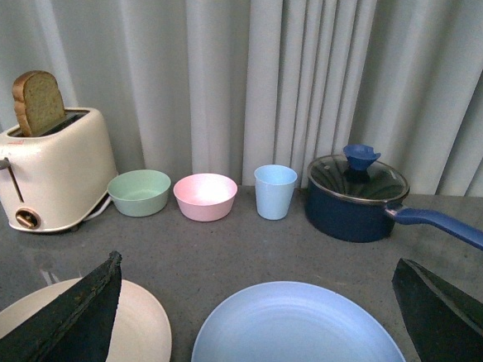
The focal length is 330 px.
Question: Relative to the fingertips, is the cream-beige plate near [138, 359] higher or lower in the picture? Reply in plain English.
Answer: The cream-beige plate near [138, 359] is lower in the picture.

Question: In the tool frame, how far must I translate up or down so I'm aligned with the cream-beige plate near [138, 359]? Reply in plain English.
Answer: The gripper's vertical error to the cream-beige plate near [138, 359], expressed in its own frame, is 26.3cm down.

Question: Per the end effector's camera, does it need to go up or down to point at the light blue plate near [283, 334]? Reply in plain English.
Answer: In the gripper's camera frame, the direction toward the light blue plate near [283, 334] is down.

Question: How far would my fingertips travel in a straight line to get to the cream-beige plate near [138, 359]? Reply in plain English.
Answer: Measured at the fingertips, my distance to the cream-beige plate near [138, 359] is 31.6cm.

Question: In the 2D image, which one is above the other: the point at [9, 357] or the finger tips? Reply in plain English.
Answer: In the 2D image, the finger tips are above the point at [9, 357].

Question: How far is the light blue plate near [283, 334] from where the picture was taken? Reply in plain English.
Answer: Looking through the camera, the light blue plate near [283, 334] is about 38.9cm away.

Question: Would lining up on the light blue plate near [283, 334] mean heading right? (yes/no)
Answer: Yes.

